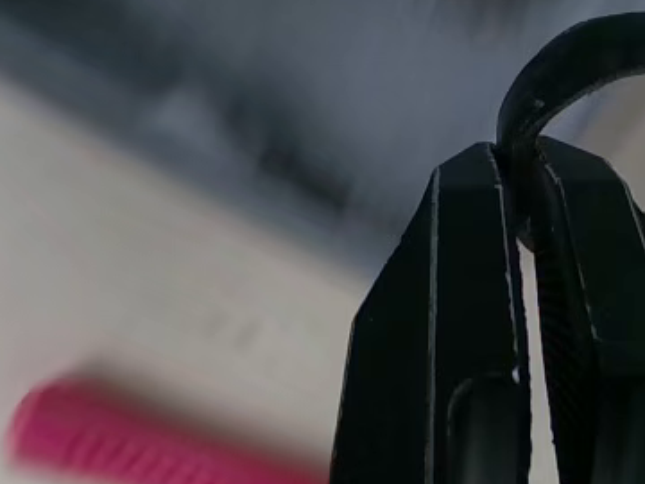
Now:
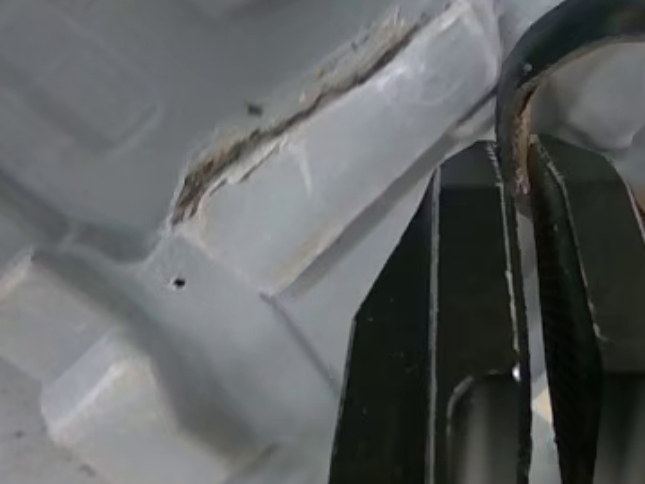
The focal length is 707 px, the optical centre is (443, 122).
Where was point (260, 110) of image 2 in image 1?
out of view
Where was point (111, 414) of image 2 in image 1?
out of view
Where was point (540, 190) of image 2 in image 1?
on the gripper
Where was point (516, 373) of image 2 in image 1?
on the gripper
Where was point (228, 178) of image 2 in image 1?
out of view
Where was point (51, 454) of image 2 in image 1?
out of view
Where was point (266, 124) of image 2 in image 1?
out of view
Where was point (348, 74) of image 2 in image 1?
out of view
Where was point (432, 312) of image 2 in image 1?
on the gripper
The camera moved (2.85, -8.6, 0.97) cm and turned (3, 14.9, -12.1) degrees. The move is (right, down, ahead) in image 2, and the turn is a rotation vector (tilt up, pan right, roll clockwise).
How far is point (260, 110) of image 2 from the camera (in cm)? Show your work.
Match in image 1: out of view, so can't triangulate
Depth by eye ≈ 10.7 cm
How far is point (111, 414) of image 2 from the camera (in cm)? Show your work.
Match in image 1: out of view, so can't triangulate
Depth by eye ≈ 11.0 cm
